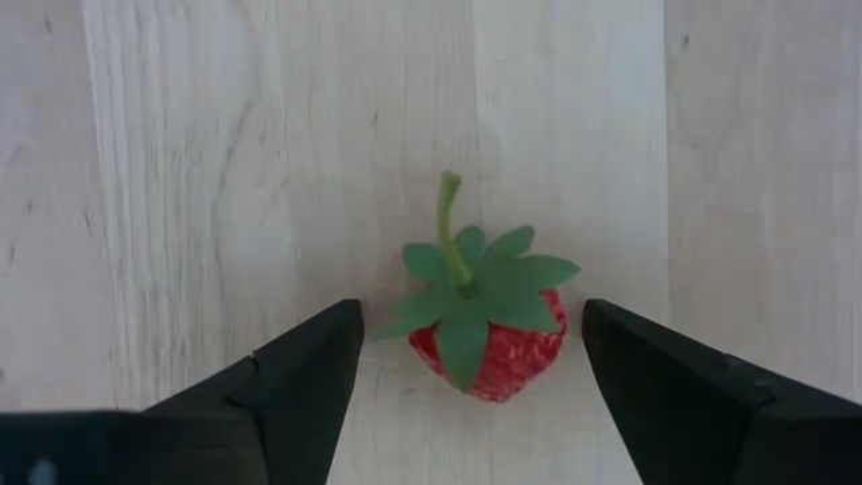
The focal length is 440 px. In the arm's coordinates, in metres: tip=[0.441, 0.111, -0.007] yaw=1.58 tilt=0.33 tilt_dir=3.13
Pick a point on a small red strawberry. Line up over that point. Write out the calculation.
Small red strawberry: at (488, 342)
Where the gripper would land: (474, 322)
Offset right in the image ~ 0.000 m
Offset up in the image ~ 0.002 m
Image right, in the arm's axes = (cos(yaw), sin(yaw)) = (cos(1.58), sin(1.58)) = (-0.009, 1.000)
Image up, in the arm's axes = (-sin(yaw), cos(yaw)) = (-1.000, -0.009)
Move = offset right * image right + offset up * image up = 0.000 * (-0.009, 1.000) + 0.002 * (-1.000, -0.009) = (-0.002, 0.000) m
Goal = tip + move = (0.441, 0.111) + (-0.002, 0.000) = (0.439, 0.111) m
Length of the move = sqrt((-0.002)**2 + 0.000**2) = 0.002 m
Lined up before moving (within 0.02 m)? 0.002 < 0.02, so yes
